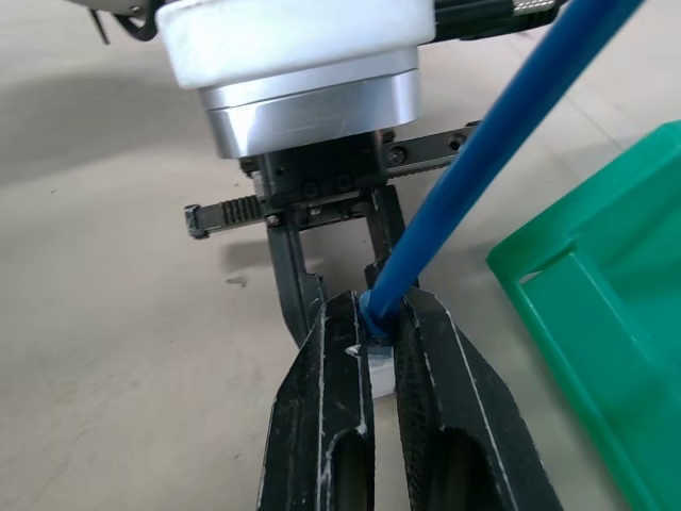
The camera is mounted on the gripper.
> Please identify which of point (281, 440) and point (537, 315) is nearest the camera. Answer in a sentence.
It's point (281, 440).
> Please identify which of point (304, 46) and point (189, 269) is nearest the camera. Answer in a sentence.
It's point (304, 46).
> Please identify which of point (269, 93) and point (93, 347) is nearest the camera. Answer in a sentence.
It's point (269, 93).
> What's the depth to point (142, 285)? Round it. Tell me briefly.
Approximately 16 centimetres.
